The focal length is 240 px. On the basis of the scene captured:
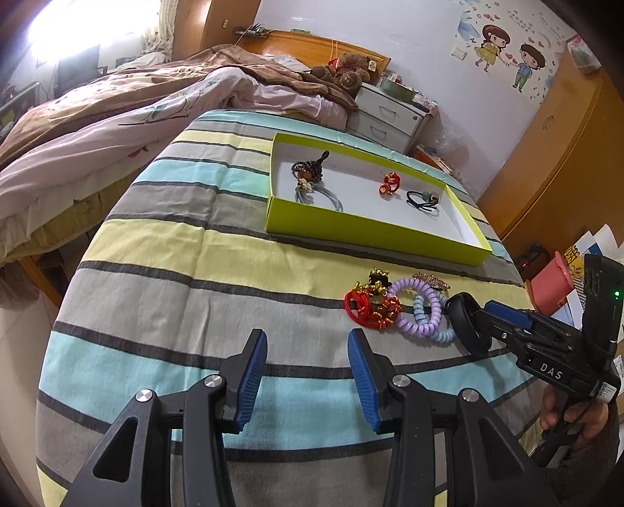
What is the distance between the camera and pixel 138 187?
0.177 m

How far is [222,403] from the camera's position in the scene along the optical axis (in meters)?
0.069

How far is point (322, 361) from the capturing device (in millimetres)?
141

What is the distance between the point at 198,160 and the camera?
0.225 metres

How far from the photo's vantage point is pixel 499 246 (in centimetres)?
34.5

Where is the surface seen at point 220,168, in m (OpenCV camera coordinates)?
(-0.095, -0.112, 0.226)

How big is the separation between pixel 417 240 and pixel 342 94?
4.169ft

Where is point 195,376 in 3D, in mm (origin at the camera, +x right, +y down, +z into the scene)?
(-62, 57, 112)

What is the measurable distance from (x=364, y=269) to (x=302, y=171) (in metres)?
0.129

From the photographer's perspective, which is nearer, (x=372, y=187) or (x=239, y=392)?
(x=239, y=392)

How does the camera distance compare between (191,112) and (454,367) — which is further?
(191,112)

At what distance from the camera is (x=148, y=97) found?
0.479 m

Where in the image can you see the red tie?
(365, 308)

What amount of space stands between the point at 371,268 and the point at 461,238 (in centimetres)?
19.9

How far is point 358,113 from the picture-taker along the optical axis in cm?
112.9

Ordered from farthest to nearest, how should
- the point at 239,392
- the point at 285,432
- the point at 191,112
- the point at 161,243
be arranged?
1. the point at 191,112
2. the point at 161,243
3. the point at 285,432
4. the point at 239,392

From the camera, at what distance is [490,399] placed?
15.0 cm

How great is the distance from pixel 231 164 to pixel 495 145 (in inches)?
69.69
